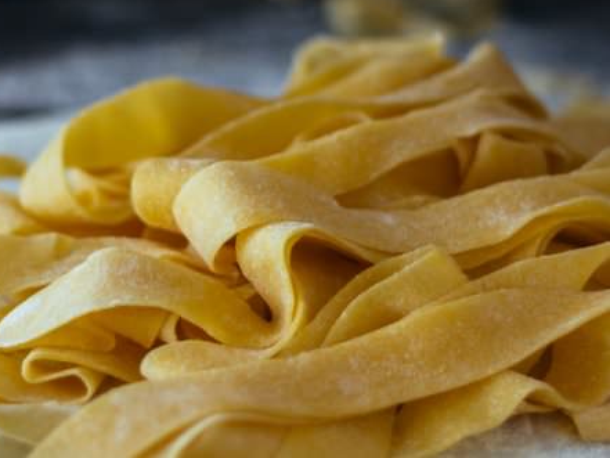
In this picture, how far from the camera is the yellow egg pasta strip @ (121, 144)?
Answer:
Maybe 56.9 cm.
